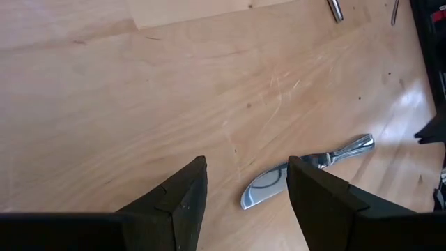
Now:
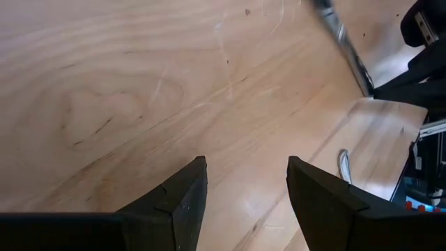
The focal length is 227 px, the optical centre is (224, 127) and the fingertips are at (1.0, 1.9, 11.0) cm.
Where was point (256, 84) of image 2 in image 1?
[263, 164]
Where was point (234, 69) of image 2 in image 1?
[242, 156]
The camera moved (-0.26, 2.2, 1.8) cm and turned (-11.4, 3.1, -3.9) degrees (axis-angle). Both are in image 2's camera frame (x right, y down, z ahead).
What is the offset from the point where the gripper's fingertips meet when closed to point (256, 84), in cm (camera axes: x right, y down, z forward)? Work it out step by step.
Same point in image 1: (263, 164)
Lens distortion: small
With the camera's turn undone = (263, 164) rotated by (11.4, -3.1, 3.9) degrees = (249, 121)
Shift in y = 121 − 84 = 37 px
Pixels from centre = 121 − 127 = -6 px
Depth = (focal length × move down − pixels from centre × move ahead) / shift = (227 × 2.2 − (-6) × 1.8) / 37 = (499.4 − (-10.8)) / 37 = 510.2 / 37 = 13.8 cm
Right of the camera = (x − centre x) × depth / focal length = (256 − 224) × 13.8 / 227 = 1.9 cm
Down from the camera = (y − centre y) × depth / focal length = (84 − 127) × 13.8 / 227 = -2.6 cm
From the fingertips = (right, down, depth) − fingertips = (1.9, -2.6, 13.8) − (1.0, 1.9, 11.0) = (0.9, -4.5, 2.8) cm
Would closing now pinch that exact spot? no
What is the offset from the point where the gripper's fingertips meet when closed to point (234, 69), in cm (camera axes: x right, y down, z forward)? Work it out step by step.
Same point in image 1: (242, 156)
Lens distortion: small
With the camera's turn undone = (242, 156) rotated by (11.4, -3.1, 3.9) degrees = (229, 111)
Shift in y = 111 − 69 = 42 px
Pixels from centre = 111 − 127 = -16 px
Depth = (focal length × move down − pixels from centre × move ahead) / shift = (227 × 2.2 − (-16) × 1.8) / 42 = (499.4 − (-28.8)) / 42 = 528.2 / 42 = 12.6 cm
Right of the camera = (x − centre x) × depth / focal length = (234 − 224) × 12.6 / 227 = 0.6 cm
Down from the camera = (y − centre y) × depth / focal length = (69 − 127) × 12.6 / 227 = -3.2 cm
From the fingertips = (right, down, depth) − fingertips = (0.6, -3.2, 12.6) − (1.0, 1.9, 11.0) = (-0.4, -5.1, 1.6) cm
Would closing now pinch that exact spot? no
